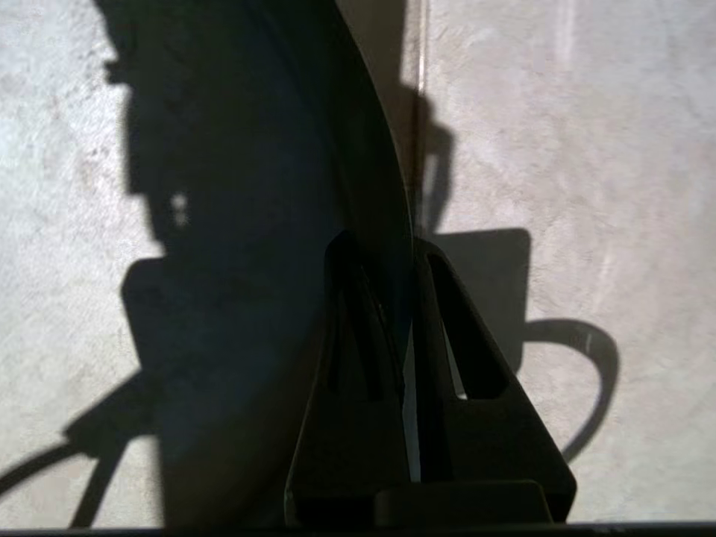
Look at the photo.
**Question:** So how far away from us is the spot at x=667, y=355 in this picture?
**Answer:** The depth is 0.174 m.

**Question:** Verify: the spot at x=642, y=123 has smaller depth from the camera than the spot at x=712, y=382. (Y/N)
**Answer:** Y

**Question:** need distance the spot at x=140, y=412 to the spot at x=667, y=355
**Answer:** The distance is about 0.179 m.

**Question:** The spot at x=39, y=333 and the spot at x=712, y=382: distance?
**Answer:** It comes to 0.225 m.

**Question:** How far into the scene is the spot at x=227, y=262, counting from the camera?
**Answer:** It's 0.124 m away.

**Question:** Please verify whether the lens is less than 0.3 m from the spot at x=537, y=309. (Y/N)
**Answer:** Y

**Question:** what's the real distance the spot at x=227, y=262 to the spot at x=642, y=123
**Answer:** Approximately 0.126 m.

